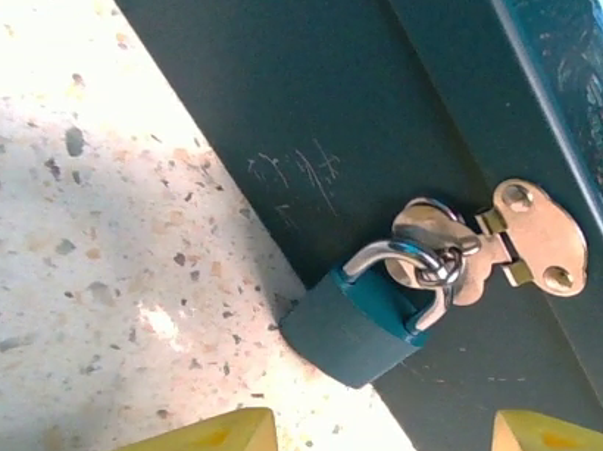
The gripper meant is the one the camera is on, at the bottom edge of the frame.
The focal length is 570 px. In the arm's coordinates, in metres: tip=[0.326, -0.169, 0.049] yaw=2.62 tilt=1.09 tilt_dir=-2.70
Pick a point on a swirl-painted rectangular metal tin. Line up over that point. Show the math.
Swirl-painted rectangular metal tin: pixel (244, 24)
Spot straight below the gripper: (246, 436)
Error right in the picture ≈ -0.029 m
Error up in the picture ≈ 0.070 m
Picture right, in the arm's axes = (cos(yaw), sin(yaw)) = (cos(2.62), sin(2.62)) = (-0.867, 0.498)
Picture up, in the arm's axes = (-sin(yaw), cos(yaw)) = (-0.498, -0.867)
Move = error right × picture right + error up × picture up = -0.029 × (-0.867, 0.498) + 0.070 × (-0.498, -0.867) = (-0.010, -0.075) m
Goal = tip + move = (0.326, -0.169) + (-0.010, -0.075) = (0.316, -0.244) m
Distance to move = √((-0.010)² + (-0.075)²) = 0.076 m
Already lined up (within 0.02 m)? 0.076 ≥ 0.02, so no
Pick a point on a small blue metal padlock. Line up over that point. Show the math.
Small blue metal padlock: pixel (356, 331)
Spot straight below the gripper: (246, 436)
Error right in the picture ≈ 0.009 m
Error up in the picture ≈ 0.020 m
Picture right, in the arm's axes = (cos(yaw), sin(yaw)) = (cos(2.62), sin(2.62)) = (-0.867, 0.498)
Picture up, in the arm's axes = (-sin(yaw), cos(yaw)) = (-0.498, -0.867)
Move = error right × picture right + error up × picture up = 0.009 × (-0.867, 0.498) + 0.020 × (-0.498, -0.867) = (-0.018, -0.013) m
Goal = tip + move = (0.326, -0.169) + (-0.018, -0.013) = (0.308, -0.182) m
Distance to move = √((-0.018)² + (-0.013)²) = 0.022 m
Already lined up (within 0.02 m)? 0.022 ≥ 0.02, so no
